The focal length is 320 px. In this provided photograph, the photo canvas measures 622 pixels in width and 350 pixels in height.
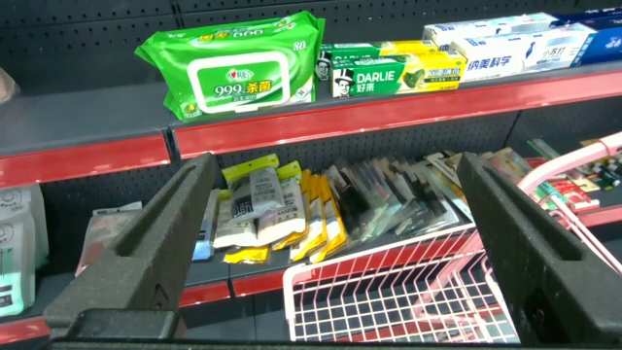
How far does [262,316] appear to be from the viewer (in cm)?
105.6

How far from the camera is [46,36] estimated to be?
582mm

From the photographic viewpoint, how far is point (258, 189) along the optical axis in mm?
788

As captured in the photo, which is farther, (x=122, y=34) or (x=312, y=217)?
(x=312, y=217)

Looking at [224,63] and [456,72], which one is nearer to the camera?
[224,63]

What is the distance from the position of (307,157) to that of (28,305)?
0.70 m

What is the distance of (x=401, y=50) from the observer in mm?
476

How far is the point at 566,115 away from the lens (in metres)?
1.01

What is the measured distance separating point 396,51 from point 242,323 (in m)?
0.93

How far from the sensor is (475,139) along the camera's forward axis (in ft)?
3.29

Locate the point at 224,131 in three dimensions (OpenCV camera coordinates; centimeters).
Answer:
(-11.5, -5.9, 43.3)

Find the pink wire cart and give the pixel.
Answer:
(389,292)

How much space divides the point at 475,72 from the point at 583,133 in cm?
89.9

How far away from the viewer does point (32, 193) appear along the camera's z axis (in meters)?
0.76

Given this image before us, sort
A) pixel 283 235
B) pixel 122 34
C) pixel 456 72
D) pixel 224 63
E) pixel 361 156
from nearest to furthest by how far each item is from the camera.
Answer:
pixel 224 63 < pixel 456 72 < pixel 122 34 < pixel 283 235 < pixel 361 156

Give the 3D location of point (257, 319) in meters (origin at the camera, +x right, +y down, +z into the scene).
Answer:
(-0.172, 0.459, 1.052)

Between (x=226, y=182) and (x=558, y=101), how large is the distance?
71.9 cm

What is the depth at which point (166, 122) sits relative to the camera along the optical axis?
43.8 cm
